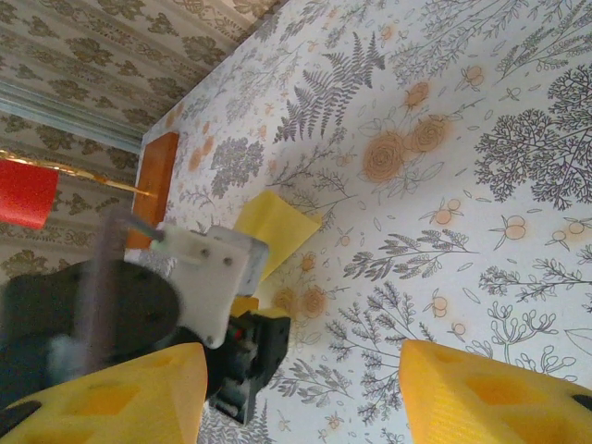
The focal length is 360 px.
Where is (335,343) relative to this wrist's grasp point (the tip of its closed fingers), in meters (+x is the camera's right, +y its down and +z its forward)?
(0.030, 0.067, 0.210)

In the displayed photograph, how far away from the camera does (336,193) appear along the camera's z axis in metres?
0.337

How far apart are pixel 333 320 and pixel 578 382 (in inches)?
6.67

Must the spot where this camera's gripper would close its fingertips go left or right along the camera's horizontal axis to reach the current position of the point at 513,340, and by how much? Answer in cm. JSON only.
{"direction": "right", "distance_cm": 12.4}

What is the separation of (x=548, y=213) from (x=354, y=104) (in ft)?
0.640

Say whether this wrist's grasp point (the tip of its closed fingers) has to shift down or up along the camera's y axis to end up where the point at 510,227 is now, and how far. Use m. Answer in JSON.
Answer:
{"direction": "up", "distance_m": 0.032}

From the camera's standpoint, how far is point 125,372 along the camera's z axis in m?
0.074

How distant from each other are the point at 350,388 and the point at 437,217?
14.8 centimetres

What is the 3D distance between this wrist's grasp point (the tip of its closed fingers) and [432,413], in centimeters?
3.3

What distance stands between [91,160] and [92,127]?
0.240 feet

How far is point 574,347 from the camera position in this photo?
0.187m

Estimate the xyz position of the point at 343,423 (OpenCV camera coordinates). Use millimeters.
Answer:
(35, 158, 281)

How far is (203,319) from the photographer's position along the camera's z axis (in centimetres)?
22.8

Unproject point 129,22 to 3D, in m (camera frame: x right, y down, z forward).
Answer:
(-0.260, -0.304, 0.546)

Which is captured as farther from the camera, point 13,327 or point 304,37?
point 304,37

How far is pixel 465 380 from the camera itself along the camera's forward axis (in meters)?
0.070

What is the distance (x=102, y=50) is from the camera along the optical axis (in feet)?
1.986

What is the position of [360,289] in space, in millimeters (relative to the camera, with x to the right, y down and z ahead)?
(50, 56, 295)

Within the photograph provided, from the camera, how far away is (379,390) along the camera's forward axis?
264mm

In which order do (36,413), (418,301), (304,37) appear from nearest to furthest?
(36,413) < (418,301) < (304,37)

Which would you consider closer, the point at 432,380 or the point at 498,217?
the point at 432,380

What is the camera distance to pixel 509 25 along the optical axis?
248 millimetres

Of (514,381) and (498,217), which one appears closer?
(514,381)

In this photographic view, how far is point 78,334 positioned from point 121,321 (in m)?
0.016

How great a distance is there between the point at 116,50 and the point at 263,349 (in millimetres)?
585

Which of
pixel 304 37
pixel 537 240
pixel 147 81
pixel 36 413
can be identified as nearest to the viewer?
pixel 36 413

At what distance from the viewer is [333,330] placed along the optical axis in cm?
30.6
